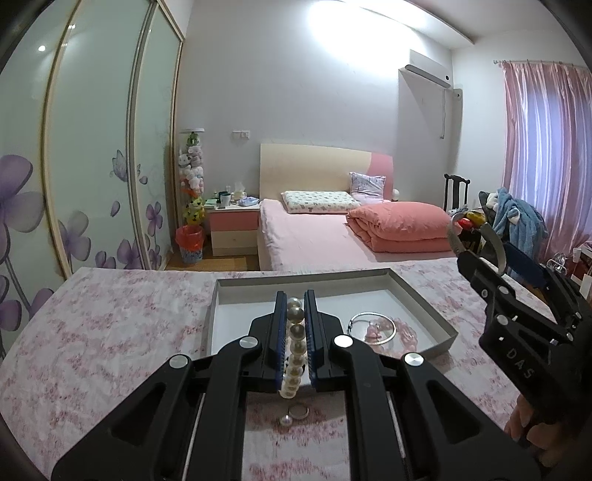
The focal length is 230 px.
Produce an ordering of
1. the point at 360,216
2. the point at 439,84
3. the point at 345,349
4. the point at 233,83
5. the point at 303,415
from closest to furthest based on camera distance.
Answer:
the point at 345,349
the point at 303,415
the point at 360,216
the point at 233,83
the point at 439,84

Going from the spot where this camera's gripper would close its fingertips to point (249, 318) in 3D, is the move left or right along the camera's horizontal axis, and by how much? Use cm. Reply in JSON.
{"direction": "left", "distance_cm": 6.9}

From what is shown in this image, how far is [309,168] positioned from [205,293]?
2.021 m

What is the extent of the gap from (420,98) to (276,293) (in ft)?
10.127

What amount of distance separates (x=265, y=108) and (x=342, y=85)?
34.30 inches

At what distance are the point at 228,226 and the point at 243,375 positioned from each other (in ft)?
6.570

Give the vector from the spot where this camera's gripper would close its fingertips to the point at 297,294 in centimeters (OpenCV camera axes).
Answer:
(0.4, 5.7, 25.1)

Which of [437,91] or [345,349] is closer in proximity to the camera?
[345,349]

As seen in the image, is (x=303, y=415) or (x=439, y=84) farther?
(x=439, y=84)

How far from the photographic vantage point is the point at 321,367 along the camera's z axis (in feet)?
0.231

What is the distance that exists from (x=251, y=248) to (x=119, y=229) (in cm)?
120.2

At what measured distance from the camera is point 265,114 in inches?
78.02

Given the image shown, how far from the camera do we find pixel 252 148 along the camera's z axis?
2.087 metres

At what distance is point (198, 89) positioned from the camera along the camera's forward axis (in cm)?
173.7

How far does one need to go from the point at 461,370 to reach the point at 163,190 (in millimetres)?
2200

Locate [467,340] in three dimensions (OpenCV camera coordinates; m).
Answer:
(0.280, 0.163, 0.265)

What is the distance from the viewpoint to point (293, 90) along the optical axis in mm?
1935

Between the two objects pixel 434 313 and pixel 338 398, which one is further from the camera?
pixel 434 313

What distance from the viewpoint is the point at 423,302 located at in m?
0.327

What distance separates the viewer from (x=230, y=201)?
2.040 metres

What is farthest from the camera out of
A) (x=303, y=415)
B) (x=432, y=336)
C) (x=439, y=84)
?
(x=439, y=84)

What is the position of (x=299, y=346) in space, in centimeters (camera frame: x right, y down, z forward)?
(0.2, 5.6, 11.2)

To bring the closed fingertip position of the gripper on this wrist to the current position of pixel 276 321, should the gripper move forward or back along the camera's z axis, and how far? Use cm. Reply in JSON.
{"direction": "back", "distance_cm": 3.7}

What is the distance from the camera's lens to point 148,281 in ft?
1.250

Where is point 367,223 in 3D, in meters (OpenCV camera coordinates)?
(0.464, -0.110, 1.415)

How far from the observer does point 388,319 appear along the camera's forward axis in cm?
31.5

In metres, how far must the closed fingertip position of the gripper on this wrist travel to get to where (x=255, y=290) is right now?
0.253
